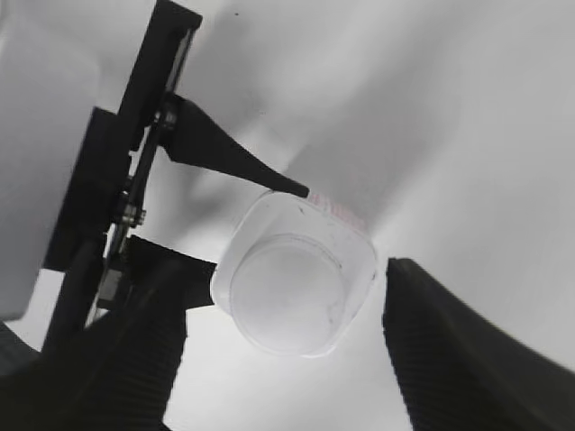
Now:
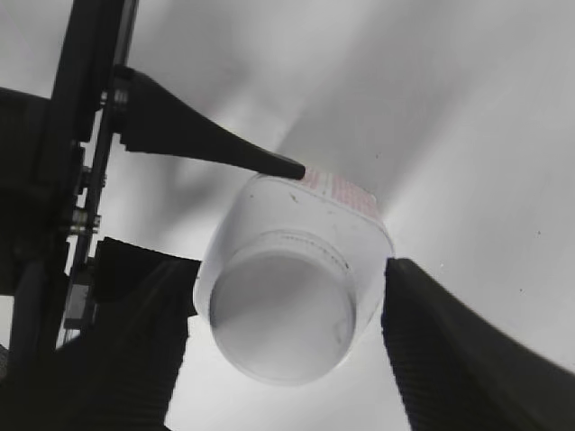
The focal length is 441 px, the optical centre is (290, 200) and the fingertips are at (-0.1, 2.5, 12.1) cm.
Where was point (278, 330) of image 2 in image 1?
[282, 309]
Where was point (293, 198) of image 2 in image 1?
[301, 210]
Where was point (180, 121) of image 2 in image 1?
[216, 140]
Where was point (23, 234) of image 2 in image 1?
[87, 219]
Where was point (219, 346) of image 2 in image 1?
[234, 319]
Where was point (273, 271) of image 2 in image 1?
[284, 262]
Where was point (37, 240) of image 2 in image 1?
[97, 225]
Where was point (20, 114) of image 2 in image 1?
[92, 123]
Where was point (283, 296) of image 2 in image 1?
[289, 282]
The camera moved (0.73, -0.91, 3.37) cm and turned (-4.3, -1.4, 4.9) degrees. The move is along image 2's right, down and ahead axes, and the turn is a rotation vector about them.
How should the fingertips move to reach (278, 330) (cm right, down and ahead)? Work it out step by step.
In image 1: (282, 309)
Lens distortion: small
Without the rotation = (282, 309) rotated by (4.3, 1.4, -4.9) degrees = (301, 274)
Parallax in y = 274 − 330 = -56 px
Pixels from centre = 274 − 200 = 74 px
Depth = (focal length × move down − pixels from centre × move ahead) ÷ parallax = (441 × (-0.91) − 74 × 3.37) ÷ (-56) = (-401.31 − 249.38) ÷ (-56) = -650.69 ÷ (-56) = 11.6 cm
Right of the camera = (x − centre x) × depth ÷ focal length = (278 − 290) × 11.6 ÷ 441 = -0.3 cm
Down from the camera = (y − centre y) × depth ÷ focal length = (330 − 200) × 11.6 ÷ 441 = 3.4 cm
Offset = (right, down, depth) − fingertips = (-0.3, 3.4, 11.6) − (-0.1, 2.5, 12.1) = (-0.2, 0.9, -0.5) cm
Would the fingertips close on that exact spot? yes
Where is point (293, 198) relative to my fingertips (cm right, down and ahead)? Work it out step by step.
In image 1: (301, 210)
Lens distortion: small
Without the rotation = (301, 210) rotated by (4.3, 1.4, -4.9) degrees = (311, 175)
Parallax in y = 175 − 198 = -23 px
Pixels from centre = 175 − 200 = -25 px
Depth = (focal length × move down − pixels from centre × move ahead) ÷ parallax = (441 × (-0.91) − (-25) × 3.37) ÷ (-23) = (-401.31 − (-84.25)) ÷ (-23) = -317.06 ÷ (-23) = 13.8 cm
Right of the camera = (x − centre x) × depth ÷ focal length = (293 − 290) × 13.8 ÷ 441 = 0.1 cm
Down from the camera = (y − centre y) × depth ÷ focal length = (198 − 200) × 13.8 ÷ 441 = -0.1 cm
Offset = (right, down, depth) − fingertips = (0.1, -0.1, 13.8) − (-0.1, 2.5, 12.1) = (0.2, -2.6, 1.7) cm
Would the fingertips close on that exact spot? no
